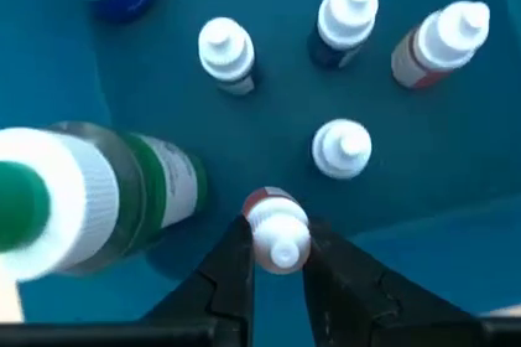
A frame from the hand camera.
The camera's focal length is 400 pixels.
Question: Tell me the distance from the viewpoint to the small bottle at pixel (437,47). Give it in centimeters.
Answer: 12.6 centimeters or so.

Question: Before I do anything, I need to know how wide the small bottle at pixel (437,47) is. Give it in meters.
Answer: I'd say 0.019 meters.

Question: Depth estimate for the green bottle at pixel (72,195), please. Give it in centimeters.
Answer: About 6.9 centimeters.

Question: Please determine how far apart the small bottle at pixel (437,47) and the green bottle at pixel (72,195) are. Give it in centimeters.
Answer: Somewhere around 11.6 centimeters.

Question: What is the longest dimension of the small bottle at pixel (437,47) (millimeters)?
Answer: 39 millimeters end to end.

